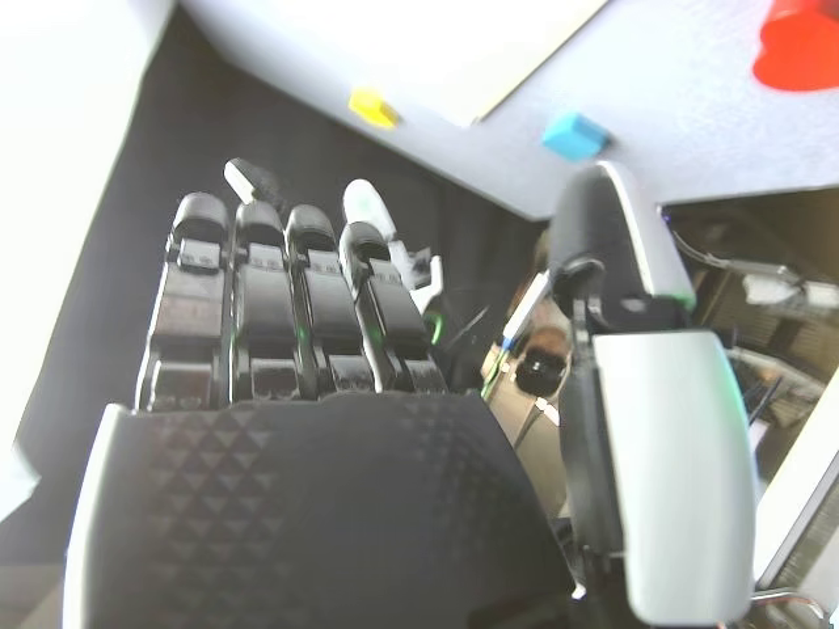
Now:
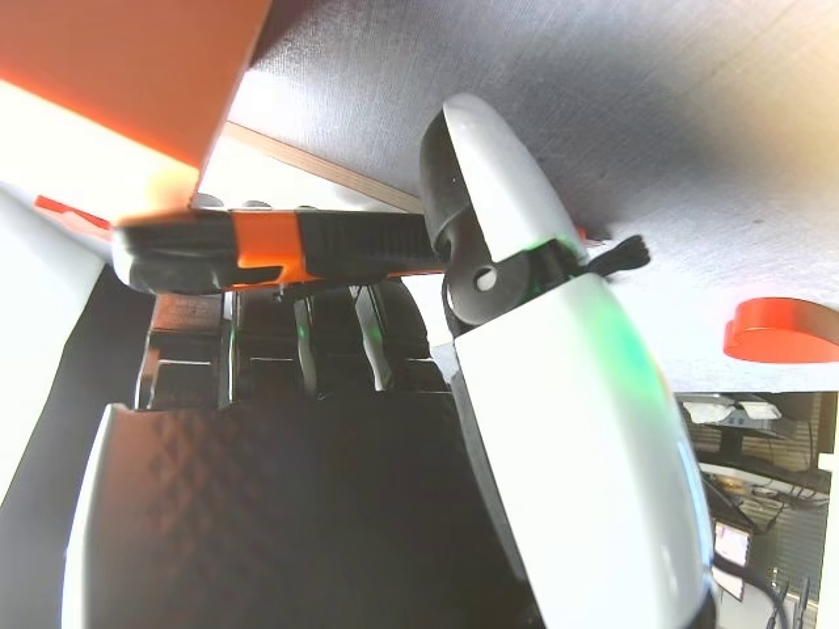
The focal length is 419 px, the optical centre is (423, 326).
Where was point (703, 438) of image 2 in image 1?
[758, 324]
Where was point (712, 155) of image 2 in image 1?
out of view
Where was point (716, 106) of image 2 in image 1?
out of view
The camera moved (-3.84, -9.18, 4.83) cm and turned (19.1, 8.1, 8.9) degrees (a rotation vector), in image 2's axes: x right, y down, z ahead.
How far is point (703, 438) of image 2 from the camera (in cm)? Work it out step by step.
In image 1: (758, 324)
Lens distortion: too large to triangulate
Estimated depth ≈ 180.0 cm
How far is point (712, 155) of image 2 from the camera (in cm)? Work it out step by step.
In image 1: out of view, so can't triangulate
Estimated depth ≈ 11.4 cm
